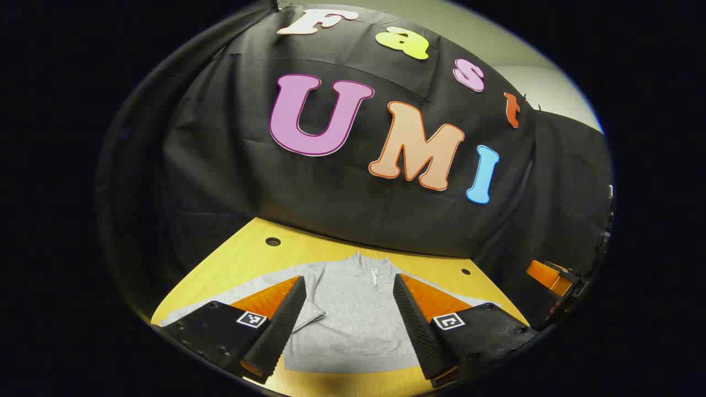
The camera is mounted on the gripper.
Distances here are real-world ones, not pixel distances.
Calculate the distance from the spot at pixel 319,199 to the spot at pixel 415,214.
359 mm.
depth check: the spot at pixel 415,214 vs the spot at pixel 326,74, which is farther
The spot at pixel 415,214.
Range to the spot at pixel 319,199?
603 mm.
Camera-to-spot at pixel 383,216 range?
634 mm.
What is the direct line distance between the spot at pixel 383,216 and the spot at pixel 348,169?
229 mm.
